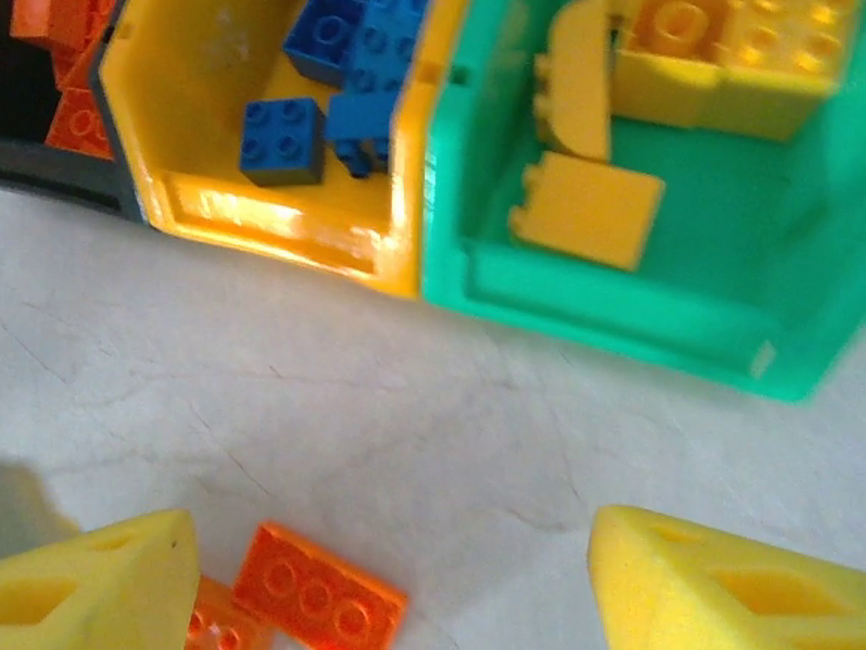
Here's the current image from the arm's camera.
Q: is it lined up with the yellow container @ column 270, row 212 within 20 mm or not
Answer yes or no.
A: no
Q: is the green container @ column 583, row 294 on the gripper's right side
Answer yes or no.
A: yes
Q: Which direction along the image's vertical axis must the gripper shift to point at the black container @ column 33, row 160?
A: As shown by the wrist cam, the gripper reaches the black container @ column 33, row 160 in aim by moving up.
